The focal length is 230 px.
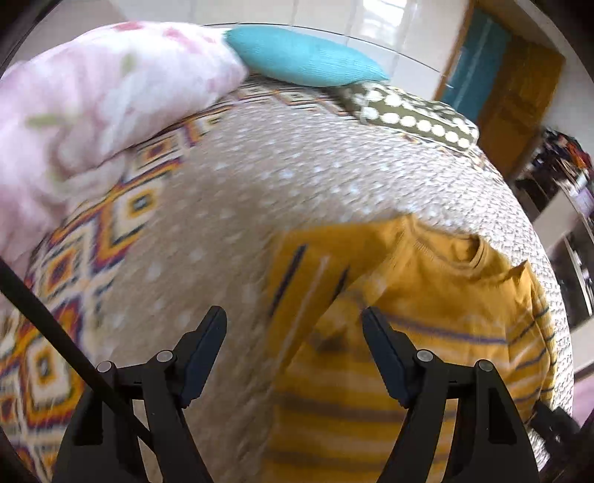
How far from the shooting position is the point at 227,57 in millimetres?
341

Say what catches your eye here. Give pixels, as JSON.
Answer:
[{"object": "diamond-patterned sheet", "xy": [74, 260]}, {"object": "pink floral quilt", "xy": [93, 104]}]

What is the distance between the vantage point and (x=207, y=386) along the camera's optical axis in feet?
0.455

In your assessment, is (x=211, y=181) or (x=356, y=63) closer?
(x=211, y=181)

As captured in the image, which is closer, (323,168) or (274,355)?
(274,355)

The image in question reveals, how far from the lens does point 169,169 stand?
0.280 m

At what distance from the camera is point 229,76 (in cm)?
38.4

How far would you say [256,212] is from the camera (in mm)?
245

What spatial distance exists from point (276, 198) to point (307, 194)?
0.132 ft

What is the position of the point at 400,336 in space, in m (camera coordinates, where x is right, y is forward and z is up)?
(0.043, 0.082, -0.036)

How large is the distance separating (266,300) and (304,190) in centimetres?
15.0

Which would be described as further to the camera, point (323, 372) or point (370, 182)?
point (370, 182)

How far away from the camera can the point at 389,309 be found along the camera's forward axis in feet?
0.589

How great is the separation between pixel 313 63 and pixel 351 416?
0.618 meters

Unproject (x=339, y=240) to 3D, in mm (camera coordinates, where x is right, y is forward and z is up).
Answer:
(44, 225, 9)

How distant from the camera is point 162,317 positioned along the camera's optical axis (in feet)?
0.527

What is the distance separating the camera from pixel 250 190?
0.264 metres

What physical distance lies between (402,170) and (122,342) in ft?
1.492
